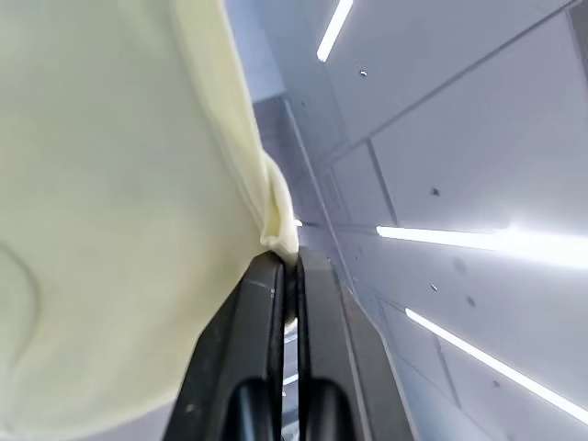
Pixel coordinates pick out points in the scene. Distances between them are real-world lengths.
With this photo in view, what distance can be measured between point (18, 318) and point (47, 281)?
0.021 metres

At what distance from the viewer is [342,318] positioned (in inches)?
2.49

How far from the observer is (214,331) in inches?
2.46

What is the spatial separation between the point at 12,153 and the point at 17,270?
0.186 ft

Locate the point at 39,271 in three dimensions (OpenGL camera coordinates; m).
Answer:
(-0.124, -0.018, -0.135)

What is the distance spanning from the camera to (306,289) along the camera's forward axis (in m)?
0.069

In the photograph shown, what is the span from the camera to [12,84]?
131 millimetres

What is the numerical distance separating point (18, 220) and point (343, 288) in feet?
0.528

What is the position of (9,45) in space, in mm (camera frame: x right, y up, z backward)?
(-136, 91, -128)

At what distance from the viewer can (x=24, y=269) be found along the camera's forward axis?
13.4 centimetres

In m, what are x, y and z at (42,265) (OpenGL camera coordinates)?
(-0.122, -0.015, -0.135)

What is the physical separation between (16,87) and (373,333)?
191 mm

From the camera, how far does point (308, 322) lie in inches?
2.43

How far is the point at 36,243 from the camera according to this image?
0.136 m

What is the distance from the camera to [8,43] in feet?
0.418

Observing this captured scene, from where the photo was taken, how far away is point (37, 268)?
13.5cm
